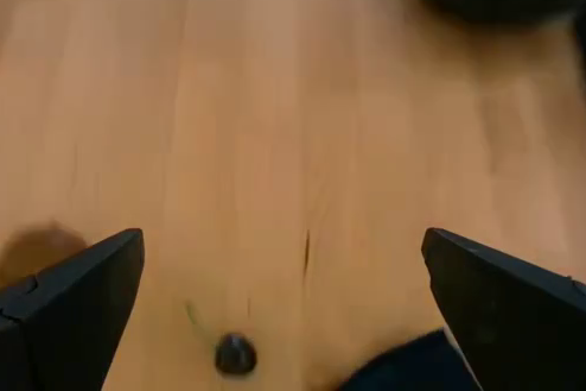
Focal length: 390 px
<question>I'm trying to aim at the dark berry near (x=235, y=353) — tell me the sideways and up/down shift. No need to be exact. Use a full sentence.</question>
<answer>The planar move that aligns the end effector with the dark berry near (x=235, y=353) is 12 mm left and 117 mm down.</answer>
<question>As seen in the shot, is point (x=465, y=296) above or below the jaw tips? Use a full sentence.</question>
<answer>Point (x=465, y=296) appears below the jaw tips in the shot.</answer>
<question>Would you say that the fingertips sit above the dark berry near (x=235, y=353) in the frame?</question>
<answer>Yes.</answer>
